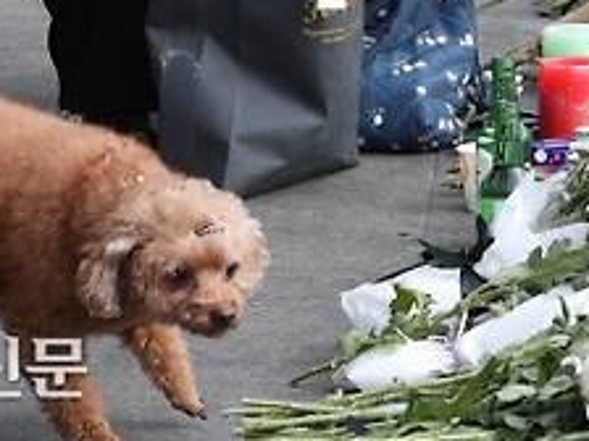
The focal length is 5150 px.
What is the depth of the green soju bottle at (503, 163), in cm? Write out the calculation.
Edges: (512, 102), (490, 224)
Real size ≈ 18.8 cm
Size in pixels = √((512 − 490)² + (224 − 102)²) = 124 px
Distance = focal length × real size ÷ size in pixels = 5150 × 18.8 ÷ 124 = 780.8 cm
